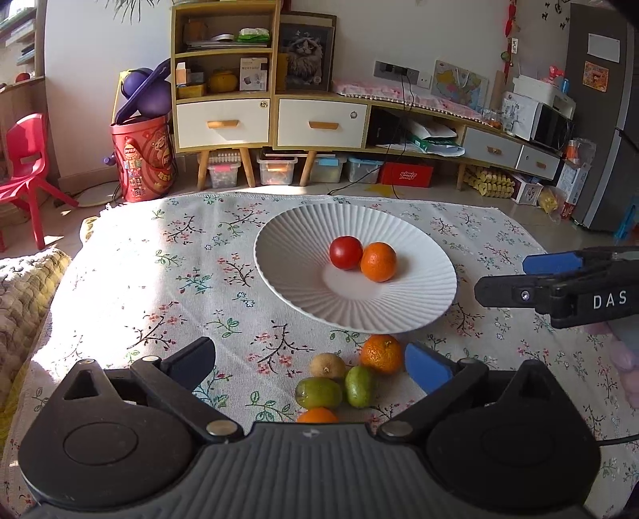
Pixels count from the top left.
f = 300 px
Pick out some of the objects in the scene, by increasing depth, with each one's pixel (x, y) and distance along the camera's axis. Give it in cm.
1. orange fruit: [319, 415], 17.9 cm
2. green oval fruit: [311, 393], 19.7 cm
3. green oval fruit: [360, 382], 20.7 cm
4. brown round fruit: [329, 365], 22.0 cm
5. orange fruit: [383, 354], 22.5 cm
6. orange fruit: [378, 261], 30.0 cm
7. white fluted plate: [291, 254], 31.3 cm
8. red tomato: [346, 252], 31.7 cm
9. red bucket: [143, 157], 99.4 cm
10. wooden cabinet: [235, 122], 101.1 cm
11. framed cat picture: [306, 39], 102.0 cm
12. wooden cabinet: [302, 123], 106.6 cm
13. white microwave: [535, 122], 116.1 cm
14. wooden cabinet: [479, 145], 125.9 cm
15. wooden cabinet: [535, 162], 136.6 cm
16. red box: [412, 175], 136.7 cm

